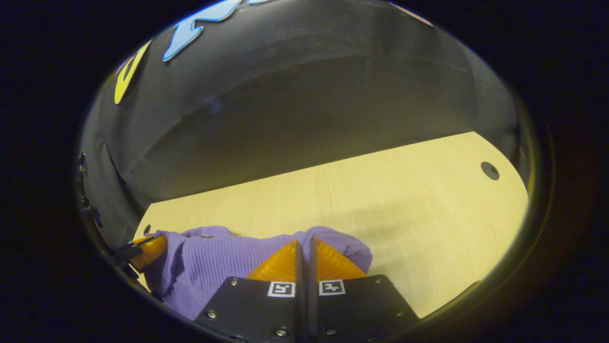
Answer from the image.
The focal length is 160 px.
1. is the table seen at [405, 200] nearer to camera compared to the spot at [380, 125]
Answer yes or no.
yes
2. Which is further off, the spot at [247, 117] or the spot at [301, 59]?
the spot at [247, 117]
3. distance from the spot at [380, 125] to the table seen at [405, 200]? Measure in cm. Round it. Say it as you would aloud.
fourteen centimetres
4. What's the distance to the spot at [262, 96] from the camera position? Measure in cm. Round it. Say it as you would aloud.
eighteen centimetres
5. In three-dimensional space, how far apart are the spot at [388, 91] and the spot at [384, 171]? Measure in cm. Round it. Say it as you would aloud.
fifteen centimetres
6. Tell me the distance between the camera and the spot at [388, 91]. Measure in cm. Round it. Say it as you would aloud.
eighteen centimetres
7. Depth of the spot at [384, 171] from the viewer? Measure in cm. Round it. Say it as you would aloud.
twenty-two centimetres
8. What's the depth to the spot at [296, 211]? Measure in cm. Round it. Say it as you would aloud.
twenty centimetres
